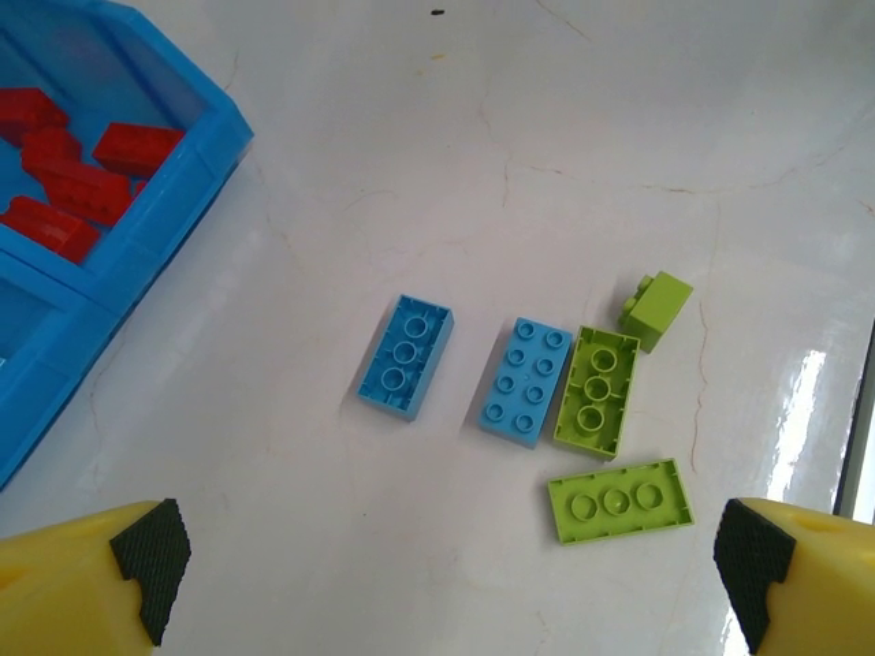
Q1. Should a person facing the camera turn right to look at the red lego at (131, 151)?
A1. Yes.

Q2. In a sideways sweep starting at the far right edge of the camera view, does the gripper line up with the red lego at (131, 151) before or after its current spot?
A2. After.

